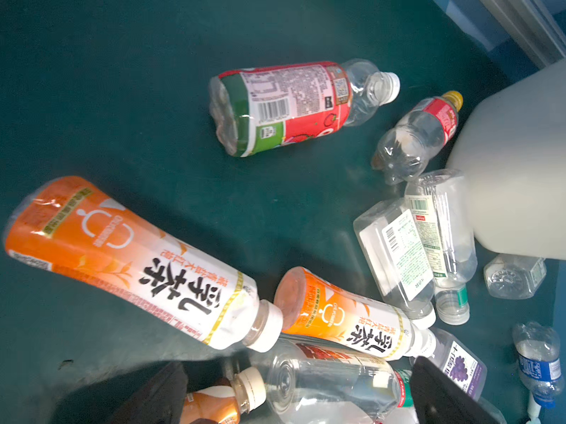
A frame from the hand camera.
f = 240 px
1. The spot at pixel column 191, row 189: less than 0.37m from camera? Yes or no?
Yes
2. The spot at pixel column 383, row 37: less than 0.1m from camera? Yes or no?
No
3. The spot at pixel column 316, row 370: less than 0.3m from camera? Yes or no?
Yes
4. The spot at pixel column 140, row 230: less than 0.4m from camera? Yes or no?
Yes
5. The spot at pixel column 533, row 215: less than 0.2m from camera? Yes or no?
No
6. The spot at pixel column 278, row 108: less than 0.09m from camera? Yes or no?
No
